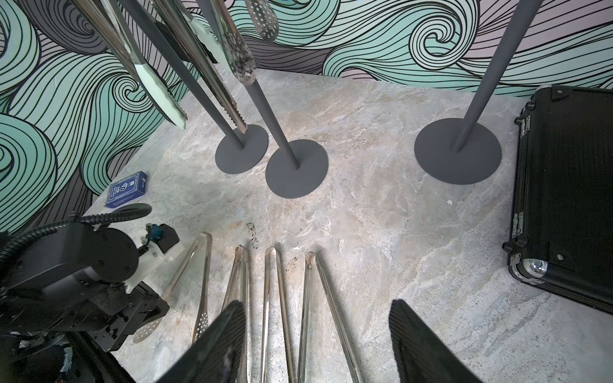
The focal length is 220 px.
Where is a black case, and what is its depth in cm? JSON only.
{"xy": [564, 185], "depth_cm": 29.0}
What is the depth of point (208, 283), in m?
0.393
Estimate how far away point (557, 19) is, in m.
0.336
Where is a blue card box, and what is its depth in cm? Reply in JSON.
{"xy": [126, 188], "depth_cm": 53.5}
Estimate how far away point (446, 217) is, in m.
0.360
